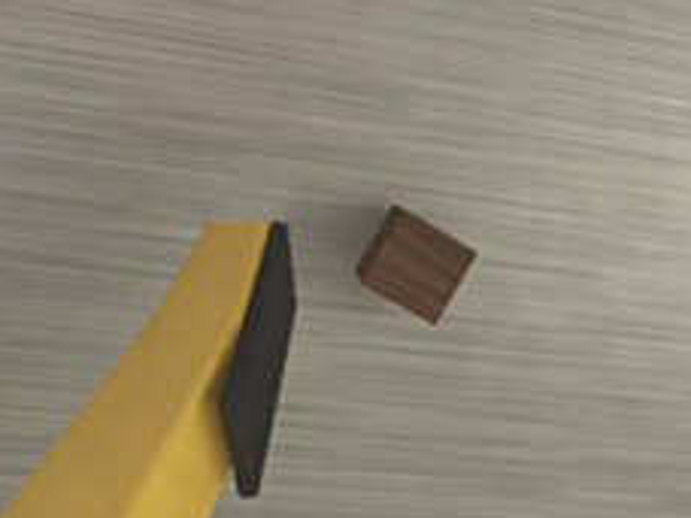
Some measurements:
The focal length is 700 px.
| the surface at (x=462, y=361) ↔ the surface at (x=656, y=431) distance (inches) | 2.6 |
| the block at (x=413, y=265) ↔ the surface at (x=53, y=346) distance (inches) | 4.0 |
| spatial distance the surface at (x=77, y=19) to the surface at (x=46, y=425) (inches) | 4.3 |
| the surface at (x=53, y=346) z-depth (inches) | 7.8 |
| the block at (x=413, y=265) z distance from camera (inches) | 6.9 |
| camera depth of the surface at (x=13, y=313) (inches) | 7.8 |
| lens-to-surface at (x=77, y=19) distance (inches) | 7.4 |
